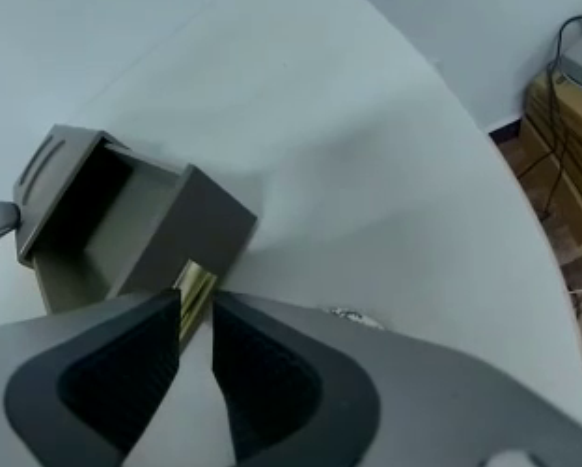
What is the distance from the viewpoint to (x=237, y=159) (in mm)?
190

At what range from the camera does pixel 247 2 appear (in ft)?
0.950

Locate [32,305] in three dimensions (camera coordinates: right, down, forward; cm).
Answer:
(-29.5, 11.0, 25.4)

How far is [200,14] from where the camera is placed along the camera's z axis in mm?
358

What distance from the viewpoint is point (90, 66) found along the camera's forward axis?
39.9cm

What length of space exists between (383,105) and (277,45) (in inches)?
5.19

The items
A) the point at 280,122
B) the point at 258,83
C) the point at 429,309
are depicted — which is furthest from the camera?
the point at 258,83

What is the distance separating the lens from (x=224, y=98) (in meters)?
0.226

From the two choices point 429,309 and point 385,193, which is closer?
point 429,309

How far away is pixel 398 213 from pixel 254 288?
79 mm

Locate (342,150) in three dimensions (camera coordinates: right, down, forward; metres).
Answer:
(0.030, -0.045, 0.158)

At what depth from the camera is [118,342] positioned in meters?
0.065

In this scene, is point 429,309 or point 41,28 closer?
point 429,309

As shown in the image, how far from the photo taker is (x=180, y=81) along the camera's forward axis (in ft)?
0.921

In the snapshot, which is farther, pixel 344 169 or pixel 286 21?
pixel 286 21

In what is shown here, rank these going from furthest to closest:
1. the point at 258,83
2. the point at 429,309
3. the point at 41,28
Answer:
the point at 41,28 > the point at 258,83 > the point at 429,309

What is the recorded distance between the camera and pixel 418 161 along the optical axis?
0.137 metres

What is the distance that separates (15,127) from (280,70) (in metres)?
0.801

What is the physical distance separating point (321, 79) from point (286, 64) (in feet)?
0.147

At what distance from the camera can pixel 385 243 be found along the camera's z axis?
132mm

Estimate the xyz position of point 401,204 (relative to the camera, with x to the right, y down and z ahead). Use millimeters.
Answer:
(52, -12, 134)

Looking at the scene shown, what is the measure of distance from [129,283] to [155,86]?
31.8 centimetres

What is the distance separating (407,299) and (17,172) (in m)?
1.119
